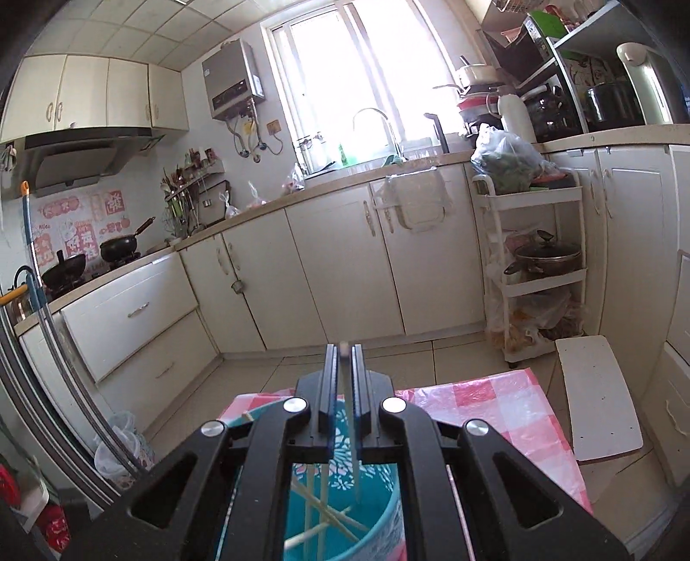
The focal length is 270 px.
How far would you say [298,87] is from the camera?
1.385 metres

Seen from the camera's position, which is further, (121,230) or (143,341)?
(121,230)

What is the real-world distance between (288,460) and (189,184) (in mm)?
1951

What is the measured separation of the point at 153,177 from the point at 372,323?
2.004m

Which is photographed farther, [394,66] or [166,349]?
[394,66]

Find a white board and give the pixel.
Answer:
(598, 397)

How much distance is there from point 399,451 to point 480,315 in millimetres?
1125

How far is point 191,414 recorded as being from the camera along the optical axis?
3.463 feet

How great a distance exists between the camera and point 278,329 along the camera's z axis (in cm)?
130.9

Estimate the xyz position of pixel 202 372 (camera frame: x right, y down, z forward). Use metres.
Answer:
(-0.825, 0.484, 1.320)

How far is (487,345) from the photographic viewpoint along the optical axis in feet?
3.279

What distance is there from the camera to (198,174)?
1.508m

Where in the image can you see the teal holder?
(384,513)

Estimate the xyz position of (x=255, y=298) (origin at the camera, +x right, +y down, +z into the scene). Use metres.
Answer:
(-0.441, 0.050, 1.264)

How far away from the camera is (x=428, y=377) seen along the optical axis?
3.151 ft

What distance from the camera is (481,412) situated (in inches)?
10.90

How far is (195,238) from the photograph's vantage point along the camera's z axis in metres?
1.219

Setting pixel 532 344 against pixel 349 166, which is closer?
pixel 532 344

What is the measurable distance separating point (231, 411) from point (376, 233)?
2.685ft

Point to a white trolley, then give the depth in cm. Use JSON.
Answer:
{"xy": [534, 276], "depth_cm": 70.9}
